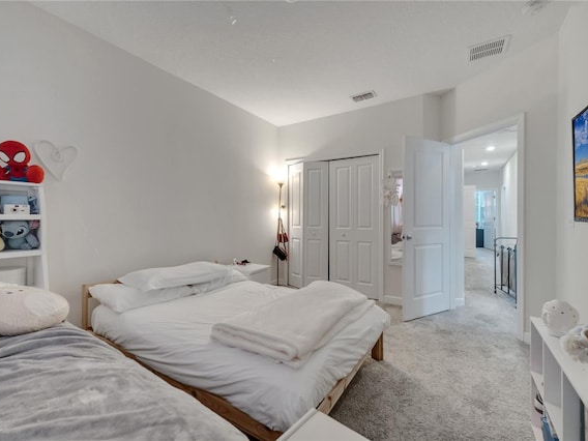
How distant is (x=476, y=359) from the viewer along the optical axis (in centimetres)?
242

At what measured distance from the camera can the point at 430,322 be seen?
3.24m

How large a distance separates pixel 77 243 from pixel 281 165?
128 inches

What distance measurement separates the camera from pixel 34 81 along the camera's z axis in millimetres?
1946

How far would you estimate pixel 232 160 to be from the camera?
3763 mm

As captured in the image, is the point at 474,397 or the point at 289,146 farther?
the point at 289,146

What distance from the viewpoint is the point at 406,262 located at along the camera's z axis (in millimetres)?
3260

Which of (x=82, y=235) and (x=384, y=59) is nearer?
(x=82, y=235)

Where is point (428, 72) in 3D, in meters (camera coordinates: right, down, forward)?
(1.46, -1.61, 3.09)

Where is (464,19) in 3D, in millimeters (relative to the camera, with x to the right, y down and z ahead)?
(1341, -1593, 2247)

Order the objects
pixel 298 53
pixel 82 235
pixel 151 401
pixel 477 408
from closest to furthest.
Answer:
pixel 151 401, pixel 477 408, pixel 82 235, pixel 298 53

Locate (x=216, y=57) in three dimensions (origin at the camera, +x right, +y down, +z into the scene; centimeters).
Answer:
(-76, -160, 268)

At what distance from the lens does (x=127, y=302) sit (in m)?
2.00

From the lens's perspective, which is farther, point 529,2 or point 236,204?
point 236,204

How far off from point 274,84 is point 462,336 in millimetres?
3405

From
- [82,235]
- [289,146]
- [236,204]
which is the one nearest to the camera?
[82,235]

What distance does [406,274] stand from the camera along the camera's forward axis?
128 inches

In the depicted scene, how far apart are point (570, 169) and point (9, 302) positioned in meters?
3.72

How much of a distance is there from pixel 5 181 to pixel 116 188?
82cm

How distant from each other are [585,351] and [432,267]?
2604mm

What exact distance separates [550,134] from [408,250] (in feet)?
5.39

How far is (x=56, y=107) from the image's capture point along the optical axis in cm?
206

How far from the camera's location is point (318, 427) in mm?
712
